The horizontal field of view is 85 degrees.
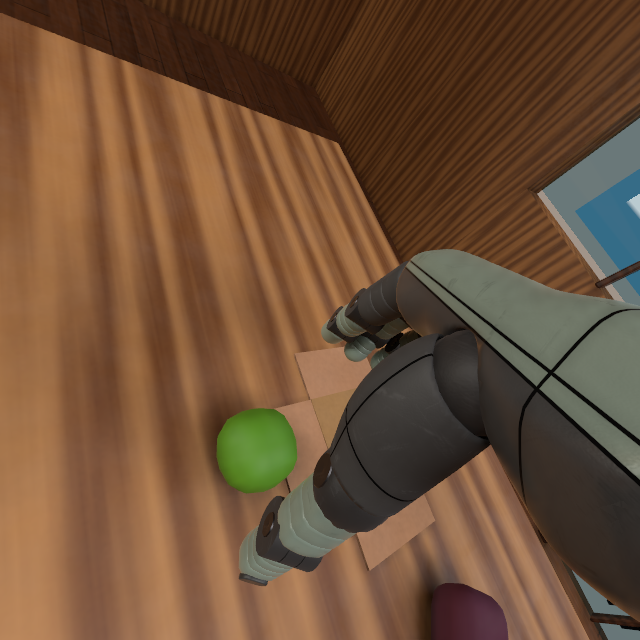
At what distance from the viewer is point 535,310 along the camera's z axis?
77 mm

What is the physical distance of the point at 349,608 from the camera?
26.9cm

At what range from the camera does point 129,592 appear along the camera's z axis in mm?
204

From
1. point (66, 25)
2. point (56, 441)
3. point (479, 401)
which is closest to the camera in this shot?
point (479, 401)

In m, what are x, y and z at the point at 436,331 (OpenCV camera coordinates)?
(0.037, 0.004, 0.109)

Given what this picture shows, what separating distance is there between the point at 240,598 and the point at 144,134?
45.4 cm

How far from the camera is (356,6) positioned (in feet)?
8.718

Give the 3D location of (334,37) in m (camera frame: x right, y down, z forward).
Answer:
(0.118, -2.292, 2.803)

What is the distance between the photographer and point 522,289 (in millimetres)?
88

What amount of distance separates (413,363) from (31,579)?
240 mm

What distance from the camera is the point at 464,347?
0.288 feet

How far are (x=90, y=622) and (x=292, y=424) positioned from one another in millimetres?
176

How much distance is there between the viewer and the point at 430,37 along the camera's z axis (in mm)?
2243

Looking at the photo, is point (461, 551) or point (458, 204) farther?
point (458, 204)

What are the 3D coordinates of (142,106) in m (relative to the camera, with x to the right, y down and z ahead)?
(-0.212, -0.255, 0.413)

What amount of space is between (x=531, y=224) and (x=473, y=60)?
41.86 inches

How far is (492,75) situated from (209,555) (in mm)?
2550

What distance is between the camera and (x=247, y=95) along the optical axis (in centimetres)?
239.1

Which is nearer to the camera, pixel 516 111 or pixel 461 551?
pixel 461 551

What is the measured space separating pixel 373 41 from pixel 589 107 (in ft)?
5.555

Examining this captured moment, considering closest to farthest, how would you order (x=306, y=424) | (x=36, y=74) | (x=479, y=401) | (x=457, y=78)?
(x=479, y=401) < (x=306, y=424) < (x=36, y=74) < (x=457, y=78)

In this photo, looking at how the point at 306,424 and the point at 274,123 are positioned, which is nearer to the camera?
the point at 306,424

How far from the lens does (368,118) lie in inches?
105.12
